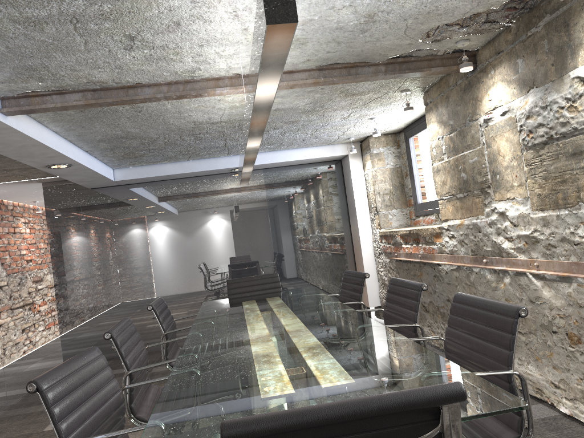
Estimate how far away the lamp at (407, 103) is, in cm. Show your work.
Endpoints: (405, 89), (408, 110)
Actual span ≈ 17.1 cm
Span in pixels = √((408 - 405)² + (110 - 89)²) = 21 px
Focal length ≈ 510 px
Depth = focal length × actual span / span in pixels = 510 × 17.1 / 21 = 415.3 cm
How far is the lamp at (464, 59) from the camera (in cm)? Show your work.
Endpoints: (462, 39), (467, 72)
Actual span ≈ 19.7 cm
Span in pixels = √((467 - 462)² + (72 - 39)²) = 33 px
Depth = focal length × actual span / span in pixels = 510 × 19.7 / 33 = 304.5 cm
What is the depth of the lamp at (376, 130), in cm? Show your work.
Endpoints: (373, 116), (377, 137)
Actual span ≈ 19.8 cm
Span in pixels = √((377 - 373)² + (137 - 116)²) = 21 px
Depth = focal length × actual span / span in pixels = 510 × 19.8 / 21 = 480.9 cm
